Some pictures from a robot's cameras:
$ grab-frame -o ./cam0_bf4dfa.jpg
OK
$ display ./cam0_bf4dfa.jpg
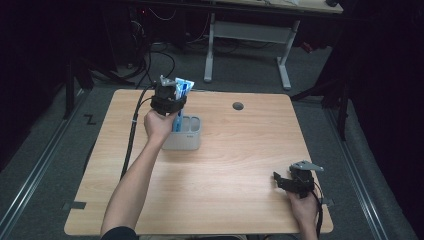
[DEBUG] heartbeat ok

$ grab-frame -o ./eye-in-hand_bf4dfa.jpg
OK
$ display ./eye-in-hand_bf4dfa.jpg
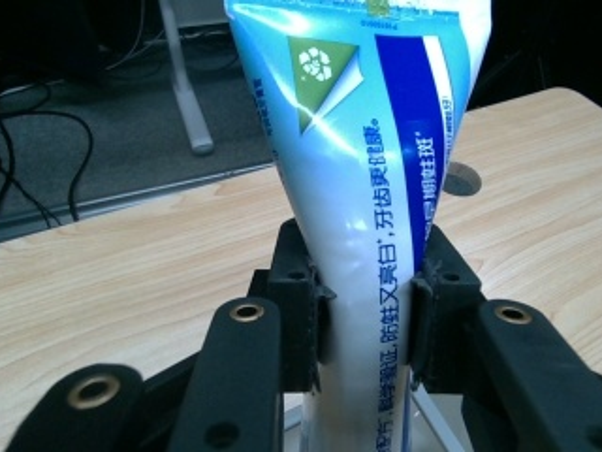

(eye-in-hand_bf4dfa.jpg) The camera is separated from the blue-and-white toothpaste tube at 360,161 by 0.08 m.
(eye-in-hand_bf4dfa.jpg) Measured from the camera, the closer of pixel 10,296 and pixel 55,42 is pixel 10,296.
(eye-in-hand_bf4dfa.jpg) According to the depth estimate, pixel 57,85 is 1.55 m from the camera.
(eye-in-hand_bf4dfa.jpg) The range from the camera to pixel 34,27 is 1.28 m.
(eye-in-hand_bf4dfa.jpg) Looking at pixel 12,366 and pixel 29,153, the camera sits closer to pixel 12,366.
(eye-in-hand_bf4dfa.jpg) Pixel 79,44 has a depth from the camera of 1.22 m.
